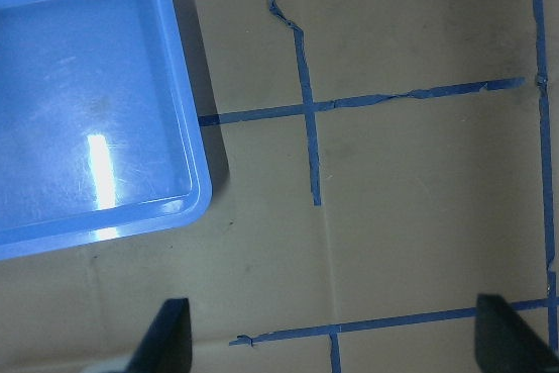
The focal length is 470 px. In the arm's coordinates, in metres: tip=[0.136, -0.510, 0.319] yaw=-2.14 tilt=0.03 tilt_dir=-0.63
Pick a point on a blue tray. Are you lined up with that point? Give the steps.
Blue tray: at (88, 153)
Going straight down, the gripper lands at: (308, 173)
Gap right in the image ≈ -0.223 m
Gap up in the image ≈ 0.024 m
Image right, in the arm's axes = (cos(yaw), sin(yaw)) = (cos(-2.14), sin(-2.14)) = (-0.539, -0.842)
Image up, in the arm's axes = (-sin(yaw), cos(yaw)) = (0.842, -0.539)
Move = gap right × image right + gap up × image up = -0.223 × (-0.539, -0.842) + 0.024 × (0.842, -0.539) = (0.140, 0.175) m
New position = tip + move = (0.136, -0.510) + (0.140, 0.175) = (0.276, -0.335) m
Distance to move = √(0.140² + 0.175²) = 0.224 m
Lined up (within 0.02 m)? 0.224 ≥ 0.02, so no
